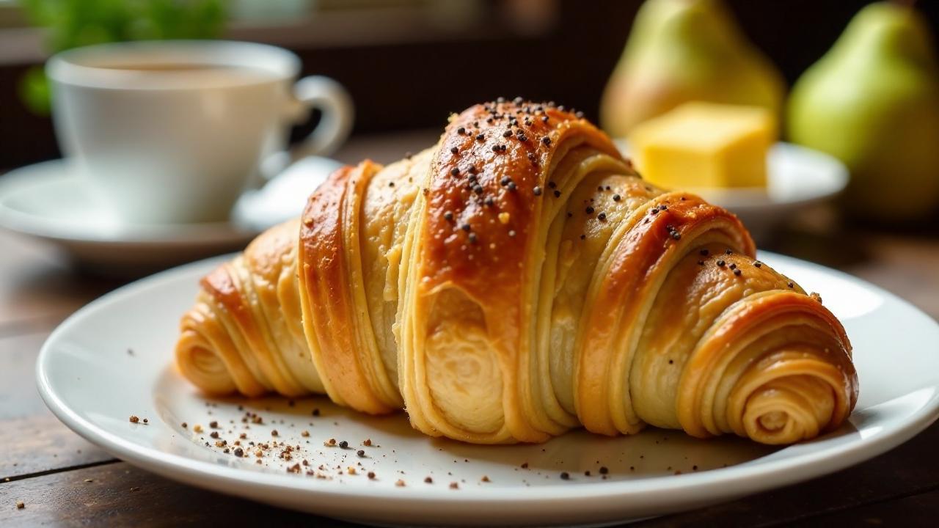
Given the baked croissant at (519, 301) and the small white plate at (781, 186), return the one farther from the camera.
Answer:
the small white plate
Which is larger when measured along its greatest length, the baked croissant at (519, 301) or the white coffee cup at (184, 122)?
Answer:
the baked croissant
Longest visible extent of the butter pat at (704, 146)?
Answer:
5.2 centimetres
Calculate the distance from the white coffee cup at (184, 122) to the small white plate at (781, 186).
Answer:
22.3 centimetres
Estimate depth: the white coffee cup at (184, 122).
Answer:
57.1 centimetres
